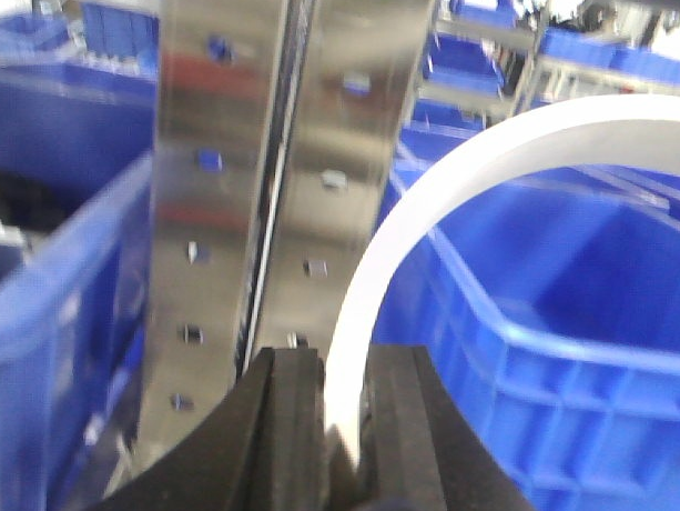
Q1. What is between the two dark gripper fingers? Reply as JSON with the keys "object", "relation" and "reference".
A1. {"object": "curved white strip or tube", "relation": "between", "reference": "dark gripper fingers"}

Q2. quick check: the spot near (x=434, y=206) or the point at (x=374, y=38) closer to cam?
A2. Closer: the spot near (x=434, y=206)

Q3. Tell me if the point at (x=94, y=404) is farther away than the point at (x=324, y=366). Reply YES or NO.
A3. YES.

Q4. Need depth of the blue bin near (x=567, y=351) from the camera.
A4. It's roughly 26.6 cm from the lens.

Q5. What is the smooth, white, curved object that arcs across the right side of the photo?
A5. It is a curved white band or tube, perhaps made of plastic.

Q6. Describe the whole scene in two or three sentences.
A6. A dark gripper at the bottom of the view holds a curved white strip or tube. Behind it, shiny metal uprights with rows of slots stand between blue plastic bins. More blue containers can be seen in the background.

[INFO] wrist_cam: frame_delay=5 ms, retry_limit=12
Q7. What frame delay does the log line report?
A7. 5 ms

